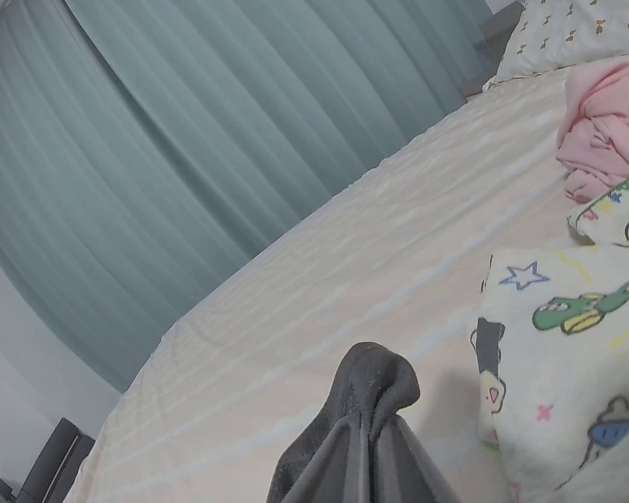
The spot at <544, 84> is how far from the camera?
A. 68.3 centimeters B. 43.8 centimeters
B.
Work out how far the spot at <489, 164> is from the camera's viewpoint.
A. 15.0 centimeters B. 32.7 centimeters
B.
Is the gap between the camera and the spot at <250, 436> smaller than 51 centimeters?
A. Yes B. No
A.
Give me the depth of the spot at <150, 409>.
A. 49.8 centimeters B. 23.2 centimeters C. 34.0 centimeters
A.
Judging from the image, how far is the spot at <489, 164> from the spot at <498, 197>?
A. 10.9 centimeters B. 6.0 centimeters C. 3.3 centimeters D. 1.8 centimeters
A.
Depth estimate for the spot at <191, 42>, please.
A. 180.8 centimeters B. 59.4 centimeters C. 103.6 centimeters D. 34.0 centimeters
C.
